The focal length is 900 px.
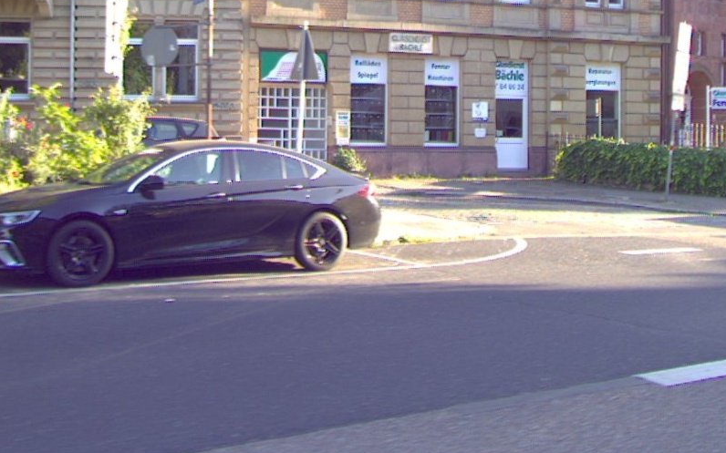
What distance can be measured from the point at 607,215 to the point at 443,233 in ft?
15.1

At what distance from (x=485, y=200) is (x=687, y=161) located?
23.7ft

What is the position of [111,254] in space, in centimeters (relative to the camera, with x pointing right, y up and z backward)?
(-256, -28, -903)

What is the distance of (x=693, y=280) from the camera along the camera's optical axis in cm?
988

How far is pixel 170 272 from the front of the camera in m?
9.70

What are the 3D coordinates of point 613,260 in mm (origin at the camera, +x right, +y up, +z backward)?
(3060, -374, -11528)

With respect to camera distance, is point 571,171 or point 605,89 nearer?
point 571,171

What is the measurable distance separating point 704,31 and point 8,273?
26096 mm

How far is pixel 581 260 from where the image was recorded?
37.3 feet

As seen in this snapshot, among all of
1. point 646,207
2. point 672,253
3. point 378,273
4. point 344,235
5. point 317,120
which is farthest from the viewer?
point 317,120

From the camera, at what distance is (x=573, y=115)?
27690 mm

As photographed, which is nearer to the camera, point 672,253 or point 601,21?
point 672,253

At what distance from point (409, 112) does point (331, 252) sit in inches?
616

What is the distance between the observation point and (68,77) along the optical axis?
75.5 feet

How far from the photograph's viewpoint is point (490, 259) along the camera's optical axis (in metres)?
11.3

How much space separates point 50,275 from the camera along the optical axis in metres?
9.00

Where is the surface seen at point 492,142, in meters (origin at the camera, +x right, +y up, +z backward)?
(3.88, 2.46, -27.33)

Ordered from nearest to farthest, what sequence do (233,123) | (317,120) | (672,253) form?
(672,253), (233,123), (317,120)

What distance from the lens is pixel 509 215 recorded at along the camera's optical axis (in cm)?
1686

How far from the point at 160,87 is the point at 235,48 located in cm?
226

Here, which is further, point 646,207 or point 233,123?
point 233,123

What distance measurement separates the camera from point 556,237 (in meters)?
14.0

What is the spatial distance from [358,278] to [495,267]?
1.76m
